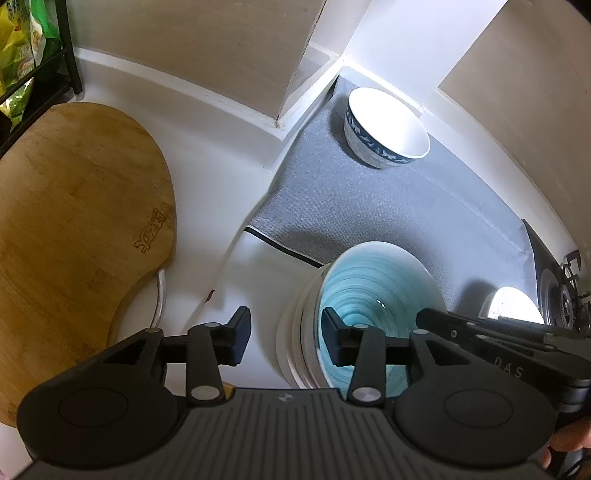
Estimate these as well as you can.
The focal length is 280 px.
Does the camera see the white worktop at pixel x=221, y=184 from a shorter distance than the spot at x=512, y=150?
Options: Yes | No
Yes
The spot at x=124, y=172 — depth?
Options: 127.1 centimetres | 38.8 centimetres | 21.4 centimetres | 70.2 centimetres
21.4 centimetres
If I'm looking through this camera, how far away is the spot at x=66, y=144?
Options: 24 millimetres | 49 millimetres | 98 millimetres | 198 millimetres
198 millimetres
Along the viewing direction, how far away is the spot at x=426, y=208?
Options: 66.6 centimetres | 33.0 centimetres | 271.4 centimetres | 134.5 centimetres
33.0 centimetres
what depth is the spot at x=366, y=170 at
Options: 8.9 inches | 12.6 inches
12.6 inches
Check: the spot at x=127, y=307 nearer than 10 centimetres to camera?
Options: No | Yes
No
